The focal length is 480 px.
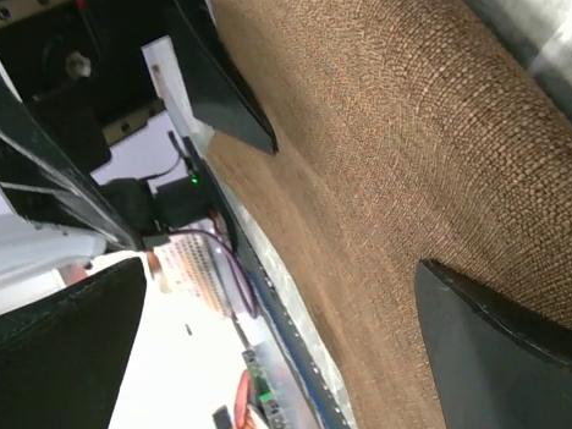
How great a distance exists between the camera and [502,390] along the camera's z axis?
0.286 ft

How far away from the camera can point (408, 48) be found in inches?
4.05

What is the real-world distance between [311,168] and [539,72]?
0.13 metres

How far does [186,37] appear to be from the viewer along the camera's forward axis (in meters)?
0.26

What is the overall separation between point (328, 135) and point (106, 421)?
11.5 cm

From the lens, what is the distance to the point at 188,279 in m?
1.09

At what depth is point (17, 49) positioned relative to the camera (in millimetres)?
231

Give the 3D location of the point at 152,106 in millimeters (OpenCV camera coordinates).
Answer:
(-81, -65, 293)

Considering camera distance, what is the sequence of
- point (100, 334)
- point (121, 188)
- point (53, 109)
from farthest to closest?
point (121, 188) → point (53, 109) → point (100, 334)

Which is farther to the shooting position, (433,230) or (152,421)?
(152,421)

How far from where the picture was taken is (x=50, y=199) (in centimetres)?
24.3

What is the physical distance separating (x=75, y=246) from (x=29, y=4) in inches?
14.51

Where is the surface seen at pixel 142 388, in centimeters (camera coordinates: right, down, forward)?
(-80.5, 97.4, 270.9)

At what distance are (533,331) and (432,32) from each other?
0.201 ft

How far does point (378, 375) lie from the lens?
0.745 ft

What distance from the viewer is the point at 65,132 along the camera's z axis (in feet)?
0.83

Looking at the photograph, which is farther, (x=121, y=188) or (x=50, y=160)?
(x=121, y=188)

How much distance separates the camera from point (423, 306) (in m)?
0.14

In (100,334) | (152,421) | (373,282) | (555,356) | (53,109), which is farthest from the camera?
(152,421)

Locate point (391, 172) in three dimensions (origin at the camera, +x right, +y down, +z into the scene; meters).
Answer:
(0.031, -0.012, 0.141)

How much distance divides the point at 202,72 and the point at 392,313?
0.543ft

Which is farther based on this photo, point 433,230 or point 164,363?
point 164,363

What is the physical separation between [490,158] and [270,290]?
0.40 m
